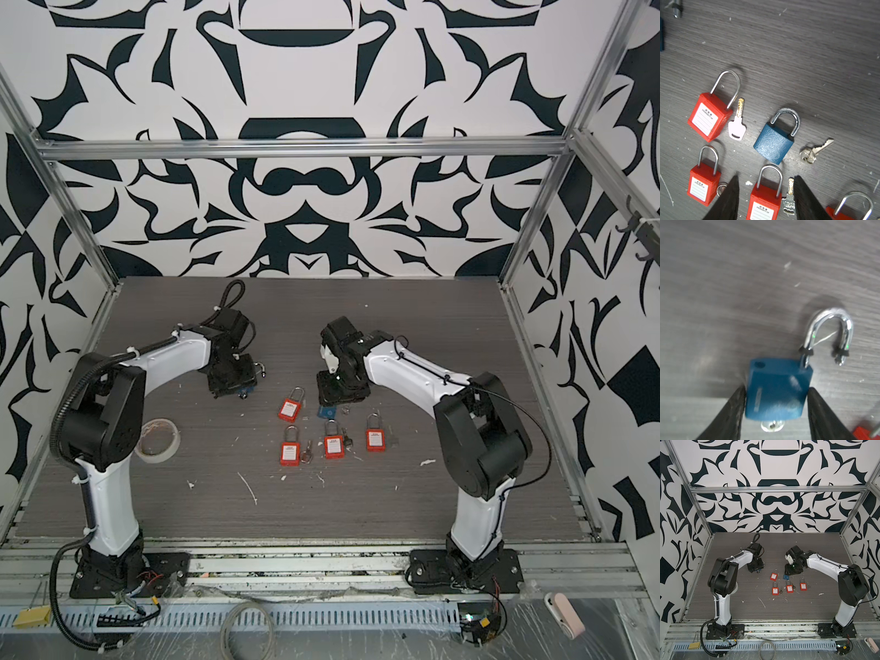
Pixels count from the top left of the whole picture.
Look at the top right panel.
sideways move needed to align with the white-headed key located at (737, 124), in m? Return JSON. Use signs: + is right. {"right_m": -0.039}
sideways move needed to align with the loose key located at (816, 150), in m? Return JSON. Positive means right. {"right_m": 0.056}
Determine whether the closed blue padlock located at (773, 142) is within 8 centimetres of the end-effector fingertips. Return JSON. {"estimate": true}
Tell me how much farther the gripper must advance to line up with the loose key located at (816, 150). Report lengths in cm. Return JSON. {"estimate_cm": 4.5}
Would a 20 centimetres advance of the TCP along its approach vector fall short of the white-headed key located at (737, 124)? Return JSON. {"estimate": false}
